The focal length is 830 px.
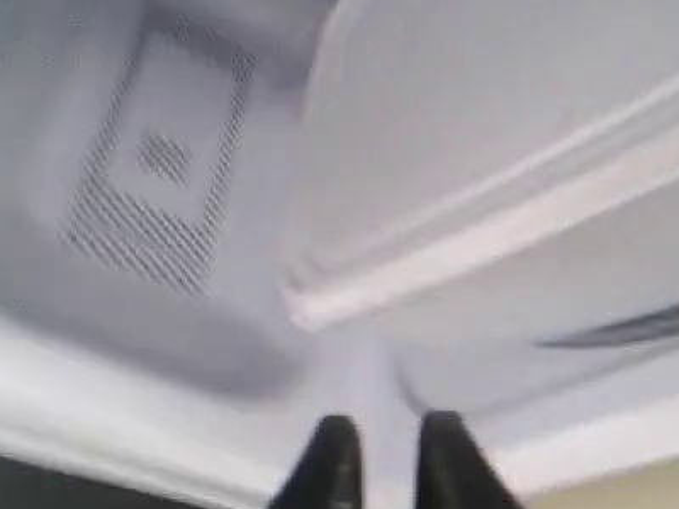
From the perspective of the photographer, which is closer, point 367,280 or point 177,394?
point 367,280

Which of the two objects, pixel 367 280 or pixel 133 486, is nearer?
pixel 367 280

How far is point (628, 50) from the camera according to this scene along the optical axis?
0.163m

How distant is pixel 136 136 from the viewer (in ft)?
1.120

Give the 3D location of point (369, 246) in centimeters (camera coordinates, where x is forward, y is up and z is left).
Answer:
(21.2, 0.2, -0.8)

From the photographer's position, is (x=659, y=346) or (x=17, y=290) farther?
(x=17, y=290)

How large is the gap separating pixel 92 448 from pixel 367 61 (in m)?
0.143

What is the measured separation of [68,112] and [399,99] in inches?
5.84

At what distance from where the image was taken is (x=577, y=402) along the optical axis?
224 millimetres

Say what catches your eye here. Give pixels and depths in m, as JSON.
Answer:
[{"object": "white plastic container", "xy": [600, 65], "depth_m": 0.168}, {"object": "perforated vent", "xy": [141, 167], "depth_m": 0.336}]

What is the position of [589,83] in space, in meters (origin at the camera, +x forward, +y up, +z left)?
(0.168, 0.035, -0.051)

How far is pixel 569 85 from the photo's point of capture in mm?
174

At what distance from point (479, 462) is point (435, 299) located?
11.4cm

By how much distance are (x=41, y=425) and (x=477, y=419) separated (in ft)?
0.418

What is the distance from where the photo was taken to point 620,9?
0.558 feet

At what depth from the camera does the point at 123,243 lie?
1.031 feet

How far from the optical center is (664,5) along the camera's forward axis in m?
0.160

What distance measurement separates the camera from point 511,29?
20.1 centimetres
